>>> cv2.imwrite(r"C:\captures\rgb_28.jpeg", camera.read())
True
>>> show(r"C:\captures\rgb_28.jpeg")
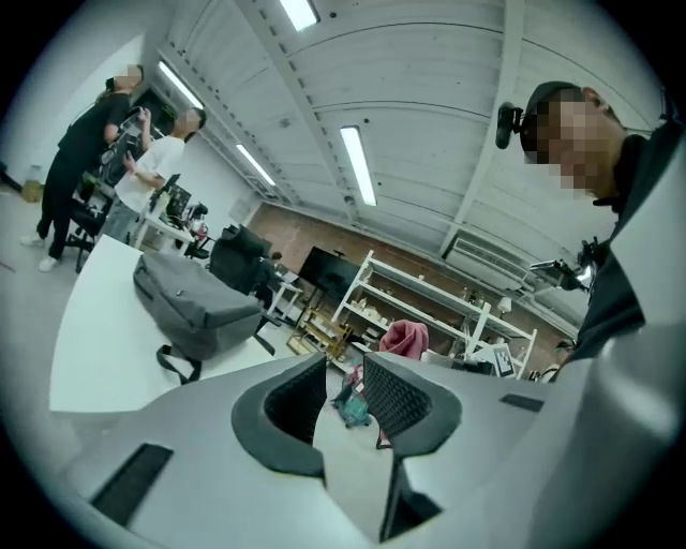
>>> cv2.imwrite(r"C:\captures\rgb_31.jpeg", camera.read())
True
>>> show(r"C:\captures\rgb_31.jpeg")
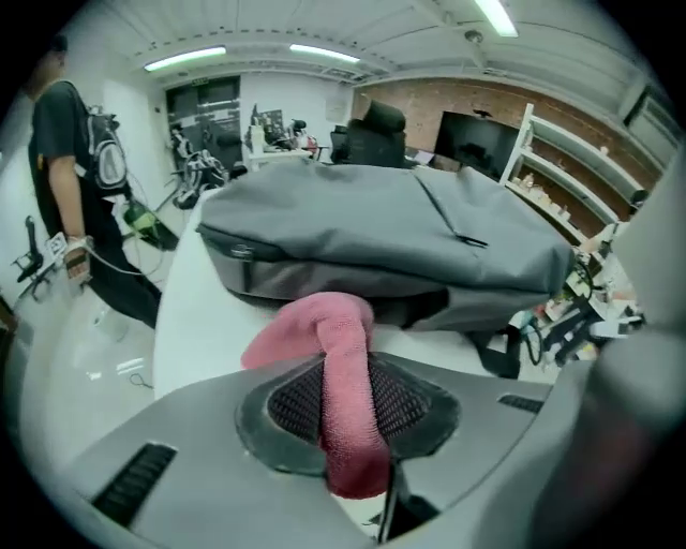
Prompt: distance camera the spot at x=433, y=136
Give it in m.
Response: 2.25 m

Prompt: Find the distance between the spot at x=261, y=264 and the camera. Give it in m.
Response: 0.15 m

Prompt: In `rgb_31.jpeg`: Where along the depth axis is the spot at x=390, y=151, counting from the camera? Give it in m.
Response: 0.80 m

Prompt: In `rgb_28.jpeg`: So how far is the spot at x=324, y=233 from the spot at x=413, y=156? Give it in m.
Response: 2.78 m

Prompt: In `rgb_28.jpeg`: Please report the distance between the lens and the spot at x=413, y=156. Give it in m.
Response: 1.64 m

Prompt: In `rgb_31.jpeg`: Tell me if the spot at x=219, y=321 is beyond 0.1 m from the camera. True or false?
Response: True

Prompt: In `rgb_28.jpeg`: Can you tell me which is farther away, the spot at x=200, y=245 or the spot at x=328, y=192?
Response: The spot at x=328, y=192

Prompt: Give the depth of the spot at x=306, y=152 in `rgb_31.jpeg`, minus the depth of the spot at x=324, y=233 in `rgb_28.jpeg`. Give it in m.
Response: -2.59 m

